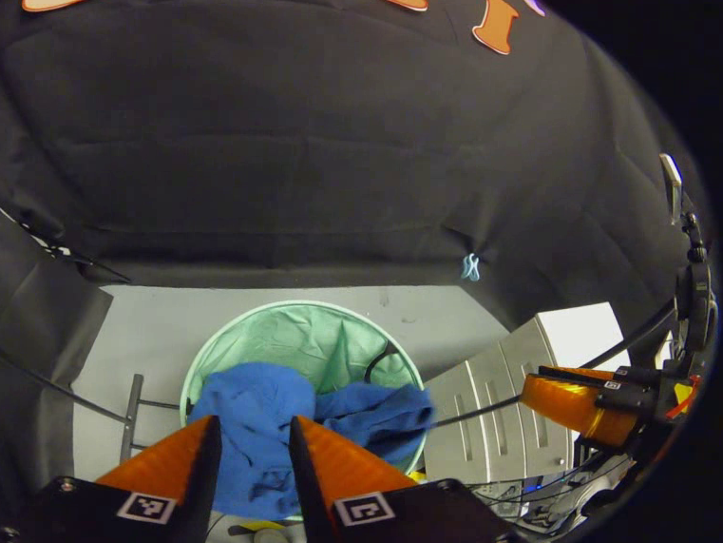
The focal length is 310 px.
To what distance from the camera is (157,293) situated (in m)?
0.856

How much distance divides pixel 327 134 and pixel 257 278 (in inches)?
23.38

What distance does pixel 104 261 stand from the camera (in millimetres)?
635

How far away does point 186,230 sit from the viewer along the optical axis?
0.674 m

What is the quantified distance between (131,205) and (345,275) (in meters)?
0.726

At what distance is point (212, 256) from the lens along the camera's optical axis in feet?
2.601

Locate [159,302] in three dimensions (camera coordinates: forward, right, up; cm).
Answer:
(84.2, -66.6, -11.6)

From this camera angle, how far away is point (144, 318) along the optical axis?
2.593 feet

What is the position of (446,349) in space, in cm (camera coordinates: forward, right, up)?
(111.8, 34.3, -32.5)

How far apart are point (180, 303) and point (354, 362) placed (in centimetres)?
65.8

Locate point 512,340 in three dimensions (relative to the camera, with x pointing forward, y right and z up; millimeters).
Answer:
(579, 335, -153)

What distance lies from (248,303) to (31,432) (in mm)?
880

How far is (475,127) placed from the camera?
68.0cm

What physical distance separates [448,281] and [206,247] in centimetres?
99.6

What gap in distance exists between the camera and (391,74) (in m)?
0.493

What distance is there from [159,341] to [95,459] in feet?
1.652

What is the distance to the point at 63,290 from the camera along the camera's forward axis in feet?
1.798

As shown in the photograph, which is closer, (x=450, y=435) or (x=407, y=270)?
(x=450, y=435)

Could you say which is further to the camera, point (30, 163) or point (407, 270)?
point (407, 270)

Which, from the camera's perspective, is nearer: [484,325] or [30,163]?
[30,163]

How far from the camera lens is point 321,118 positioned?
1.774 ft
